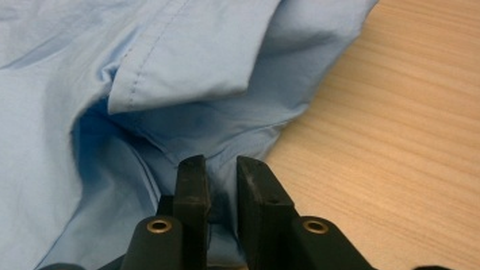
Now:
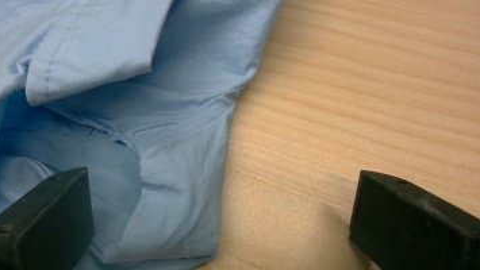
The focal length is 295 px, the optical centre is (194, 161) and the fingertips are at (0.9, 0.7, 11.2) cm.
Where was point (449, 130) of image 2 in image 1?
out of view
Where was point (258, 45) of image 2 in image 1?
[315, 83]
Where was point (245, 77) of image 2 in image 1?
[295, 112]
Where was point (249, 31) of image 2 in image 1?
[309, 69]
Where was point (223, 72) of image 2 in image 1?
[276, 103]
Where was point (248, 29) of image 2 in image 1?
[308, 66]
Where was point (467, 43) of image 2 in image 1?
out of view
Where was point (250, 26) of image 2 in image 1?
[312, 64]
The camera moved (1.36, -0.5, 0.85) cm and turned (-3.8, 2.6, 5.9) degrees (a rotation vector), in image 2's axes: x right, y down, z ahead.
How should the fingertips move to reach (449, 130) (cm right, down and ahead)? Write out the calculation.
Match in image 1: out of view, so can't triangulate
Estimated depth ≈ 11.8 cm
Right of the camera = (x − centre x) × depth ÷ focal length = (449 − 194) × 11.8 ÷ 295 = 10.2 cm
Down from the camera = (y − centre y) × depth ÷ focal length = (130 − 161) × 11.8 ÷ 295 = -1.2 cm
Offset = (right, down, depth) − fingertips = (10.2, -1.2, 11.8) − (0.9, 0.7, 11.2) = (9.3, -1.9, 0.6) cm
Between the fingers? no
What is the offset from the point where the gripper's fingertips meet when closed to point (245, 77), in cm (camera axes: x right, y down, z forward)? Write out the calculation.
Match in image 1: (295, 112)
Lens distortion: small
Corrected for the turn = (295, 112) rotated by (3.8, -2.6, -5.9) degrees = (275, 83)
Parallax in x = 275 − 245 = 30 px
Pixels from centre = 275 − 194 = 81 px
Depth = (focal length × move right − pixels from centre × move ahead) ÷ parallax = (295 × 1.36 − 81 × 0.85) ÷ 30 = (401.2 − 68.85) ÷ 30 = 332.35 ÷ 30 = 11.1 cm
Right of the camera = (x − centre x) × depth ÷ focal length = (245 − 194) × 11.1 ÷ 295 = 1.9 cm
Down from the camera = (y − centre y) × depth ÷ focal length = (77 − 161) × 11.1 ÷ 295 = -3.2 cm
Offset = (right, down, depth) − fingertips = (1.9, -3.2, 11.1) − (0.9, 0.7, 11.2) = (1.0, -3.9, -0.1) cm
Between the fingers? no
